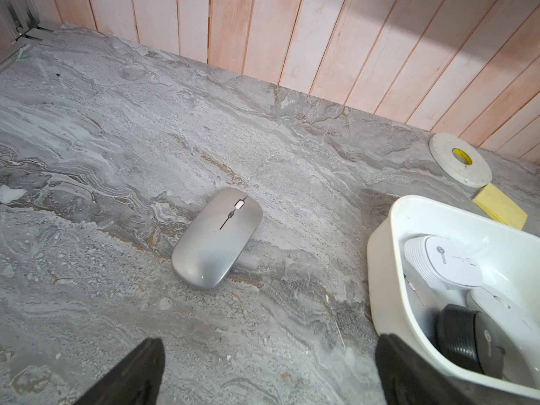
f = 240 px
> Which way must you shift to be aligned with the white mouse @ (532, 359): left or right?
right
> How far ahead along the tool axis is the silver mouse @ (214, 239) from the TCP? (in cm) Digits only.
12.4
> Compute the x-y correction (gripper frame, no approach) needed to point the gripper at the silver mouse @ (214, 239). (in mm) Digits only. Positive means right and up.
-53, -35
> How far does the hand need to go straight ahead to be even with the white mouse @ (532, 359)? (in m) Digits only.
0.081
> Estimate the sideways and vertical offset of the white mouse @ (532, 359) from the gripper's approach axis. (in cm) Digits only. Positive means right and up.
25.7, -13.8
